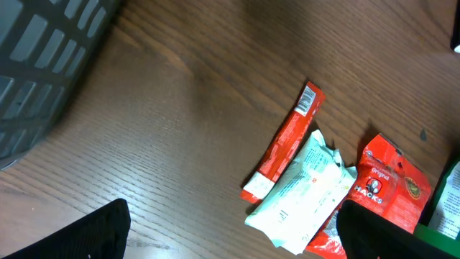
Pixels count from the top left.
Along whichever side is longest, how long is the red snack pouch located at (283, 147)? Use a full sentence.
Judging from the image, the red snack pouch located at (283, 147) is about 15 cm long.
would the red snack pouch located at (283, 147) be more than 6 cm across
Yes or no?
no
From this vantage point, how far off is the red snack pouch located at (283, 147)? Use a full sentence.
The camera depth at the red snack pouch located at (283, 147) is 27 cm.
